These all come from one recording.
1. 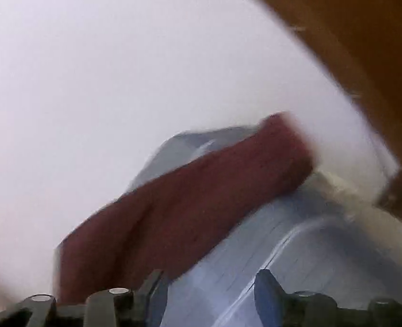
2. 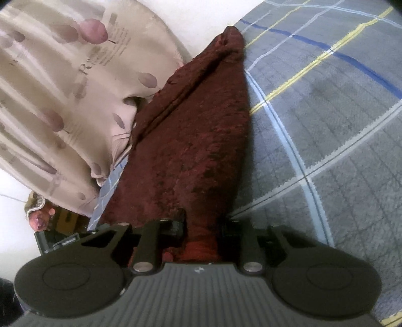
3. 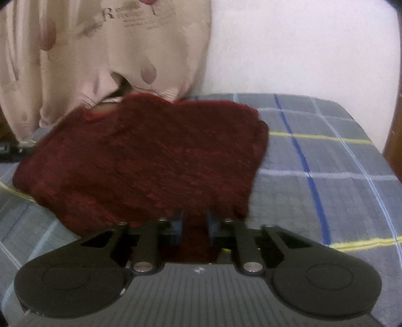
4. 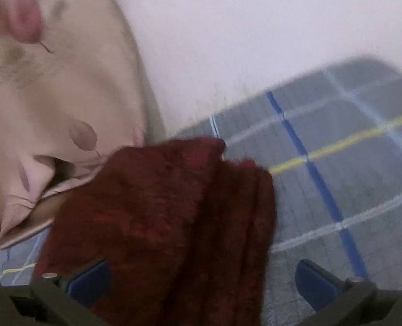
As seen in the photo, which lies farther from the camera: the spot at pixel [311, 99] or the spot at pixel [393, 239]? the spot at pixel [311, 99]
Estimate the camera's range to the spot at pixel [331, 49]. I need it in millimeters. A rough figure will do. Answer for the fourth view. 431 mm
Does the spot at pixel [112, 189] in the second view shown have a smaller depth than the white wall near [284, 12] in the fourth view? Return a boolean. false
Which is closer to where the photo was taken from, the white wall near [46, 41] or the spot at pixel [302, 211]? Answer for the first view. the spot at pixel [302, 211]
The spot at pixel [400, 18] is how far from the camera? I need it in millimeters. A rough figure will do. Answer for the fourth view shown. 376 mm
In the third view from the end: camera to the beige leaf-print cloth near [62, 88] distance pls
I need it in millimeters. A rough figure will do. 584 mm
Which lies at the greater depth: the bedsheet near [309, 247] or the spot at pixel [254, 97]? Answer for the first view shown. the spot at pixel [254, 97]
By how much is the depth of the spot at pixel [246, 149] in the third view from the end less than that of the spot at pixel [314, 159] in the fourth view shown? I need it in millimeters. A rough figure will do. 140 mm
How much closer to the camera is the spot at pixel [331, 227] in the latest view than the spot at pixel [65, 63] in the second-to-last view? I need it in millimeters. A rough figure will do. 261 mm
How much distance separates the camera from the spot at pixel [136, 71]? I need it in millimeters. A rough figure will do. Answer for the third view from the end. 557 mm
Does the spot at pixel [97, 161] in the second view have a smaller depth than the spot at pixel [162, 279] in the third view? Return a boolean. false
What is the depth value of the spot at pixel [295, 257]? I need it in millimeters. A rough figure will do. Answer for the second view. 57 mm
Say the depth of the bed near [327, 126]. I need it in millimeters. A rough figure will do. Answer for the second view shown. 111 mm
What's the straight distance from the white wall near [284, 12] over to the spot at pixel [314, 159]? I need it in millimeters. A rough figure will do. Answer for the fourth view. 267 mm
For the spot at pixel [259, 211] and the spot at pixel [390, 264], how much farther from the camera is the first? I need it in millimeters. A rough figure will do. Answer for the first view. 101 mm
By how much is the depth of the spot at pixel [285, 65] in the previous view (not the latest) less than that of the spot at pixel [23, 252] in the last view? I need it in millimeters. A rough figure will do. 106 mm
